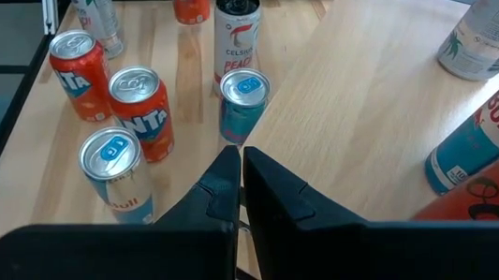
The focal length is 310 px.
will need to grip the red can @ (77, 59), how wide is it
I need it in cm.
Around 5.9 centimetres across.
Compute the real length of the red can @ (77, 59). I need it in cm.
Estimated 12.6 centimetres.
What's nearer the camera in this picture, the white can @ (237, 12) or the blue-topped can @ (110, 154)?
It's the blue-topped can.
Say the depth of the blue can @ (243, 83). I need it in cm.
Depth: 31.4 centimetres.
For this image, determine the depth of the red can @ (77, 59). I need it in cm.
That's 35.6 centimetres.
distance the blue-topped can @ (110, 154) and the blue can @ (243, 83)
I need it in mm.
approx 145 millimetres
